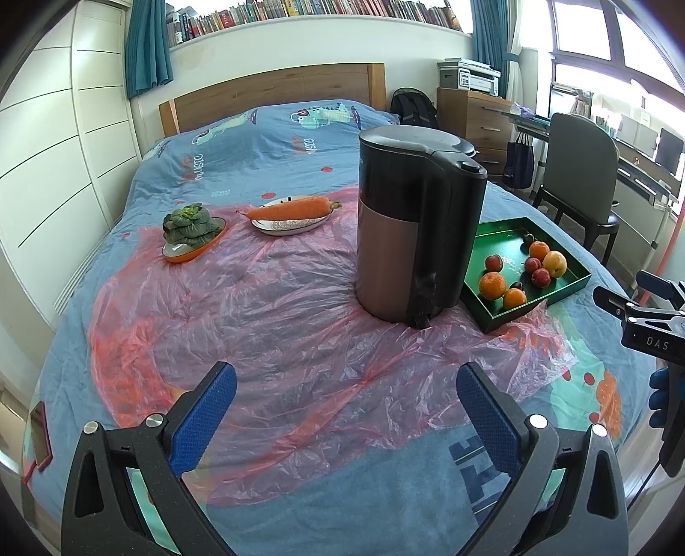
Query: Can you tell me which is farther away, pixel 215,264 or the pink plastic sheet at 266,325?
Result: I think pixel 215,264.
Query: what depth is pixel 257,83 at
(in centimetres)
Result: It's 125.3cm away.
Query: Which of these is closer to the viewer: pixel 346,204 or pixel 299,391?
Result: The nearer one is pixel 299,391.
Query: Work out how far pixel 446,291 is from the camera's viewpoint. (in centimetres)
Result: About 23.8cm.
Query: Quick one: pixel 409,115 nearer the lens than pixel 432,165? (Y/N)
Result: N
